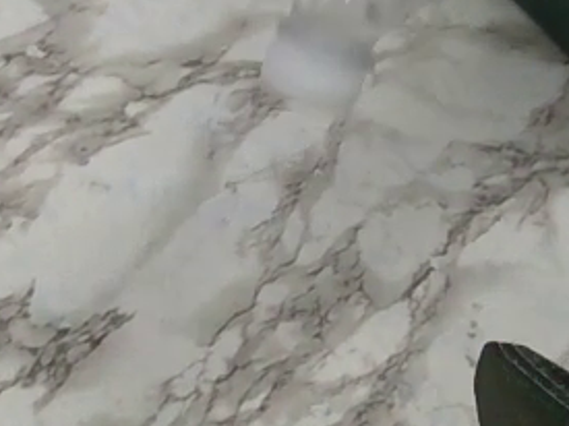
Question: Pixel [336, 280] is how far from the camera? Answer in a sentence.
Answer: It's 53.6 centimeters away.

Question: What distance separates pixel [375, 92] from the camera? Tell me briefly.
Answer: 60.9 centimeters or so.

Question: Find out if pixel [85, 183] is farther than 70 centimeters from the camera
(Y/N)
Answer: N

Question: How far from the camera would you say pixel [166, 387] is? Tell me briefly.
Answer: Around 48.4 centimeters.

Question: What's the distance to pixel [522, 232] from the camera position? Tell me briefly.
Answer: Maybe 58.2 centimeters.

